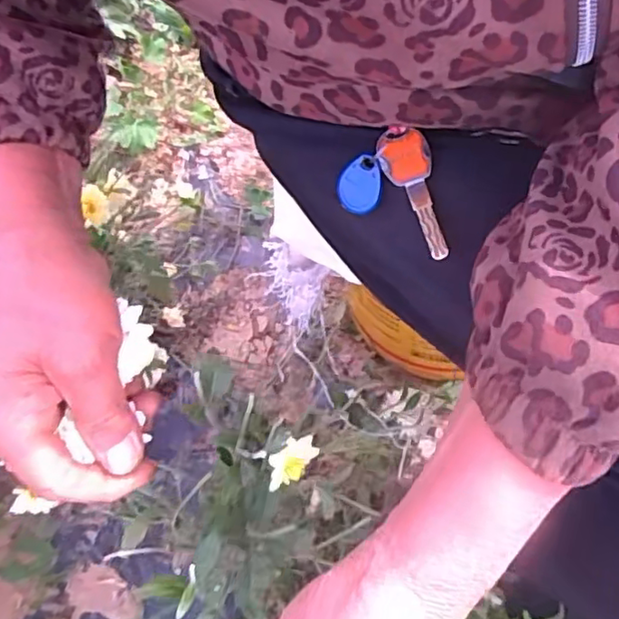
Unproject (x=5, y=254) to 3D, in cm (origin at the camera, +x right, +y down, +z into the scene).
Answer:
(-14.0, -3.0, 31.3)

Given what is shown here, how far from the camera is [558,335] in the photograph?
0.203 m

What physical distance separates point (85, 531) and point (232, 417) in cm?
18.0

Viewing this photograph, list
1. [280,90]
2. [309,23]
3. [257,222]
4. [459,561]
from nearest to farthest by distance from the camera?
[309,23], [459,561], [280,90], [257,222]

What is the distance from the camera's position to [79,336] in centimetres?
31.5

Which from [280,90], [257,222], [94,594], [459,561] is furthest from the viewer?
[257,222]

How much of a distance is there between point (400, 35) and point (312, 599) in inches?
8.73

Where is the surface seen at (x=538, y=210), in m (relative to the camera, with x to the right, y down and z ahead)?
(0.091, -0.039, 0.225)

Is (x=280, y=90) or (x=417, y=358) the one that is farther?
(x=417, y=358)

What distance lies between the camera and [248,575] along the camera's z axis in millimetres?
418

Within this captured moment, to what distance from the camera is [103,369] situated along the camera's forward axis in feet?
1.049

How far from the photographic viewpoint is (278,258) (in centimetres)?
55.9

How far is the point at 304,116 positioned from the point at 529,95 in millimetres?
120

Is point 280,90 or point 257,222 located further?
point 257,222

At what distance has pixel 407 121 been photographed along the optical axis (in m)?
0.289

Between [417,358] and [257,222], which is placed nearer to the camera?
[417,358]

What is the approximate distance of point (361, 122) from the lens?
305 millimetres

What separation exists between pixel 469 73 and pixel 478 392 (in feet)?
0.417

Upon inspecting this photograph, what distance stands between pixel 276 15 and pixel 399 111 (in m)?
0.102

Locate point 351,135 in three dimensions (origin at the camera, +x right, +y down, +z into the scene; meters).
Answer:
(0.023, -0.096, 0.320)

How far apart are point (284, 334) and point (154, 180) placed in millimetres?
331

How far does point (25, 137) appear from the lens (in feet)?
1.060

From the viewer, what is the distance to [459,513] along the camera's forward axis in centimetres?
23.7
